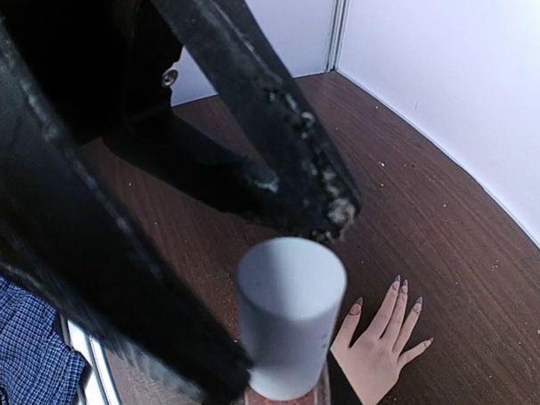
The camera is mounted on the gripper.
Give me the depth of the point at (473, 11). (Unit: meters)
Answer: 0.408
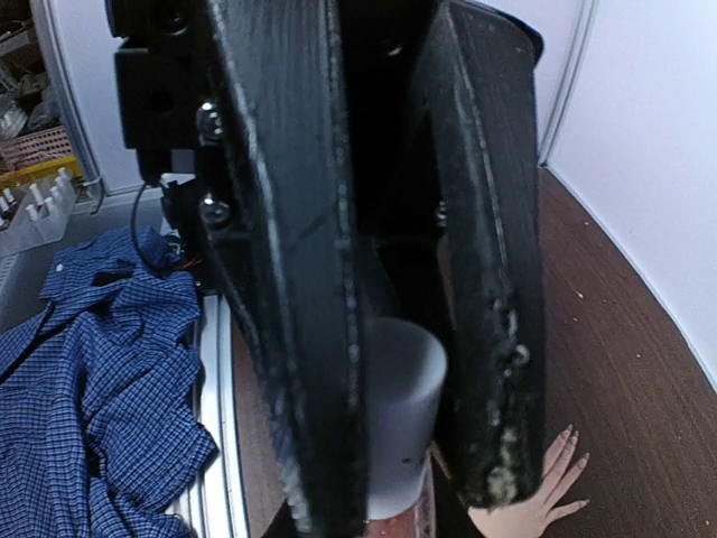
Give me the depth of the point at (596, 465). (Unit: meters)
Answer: 0.357
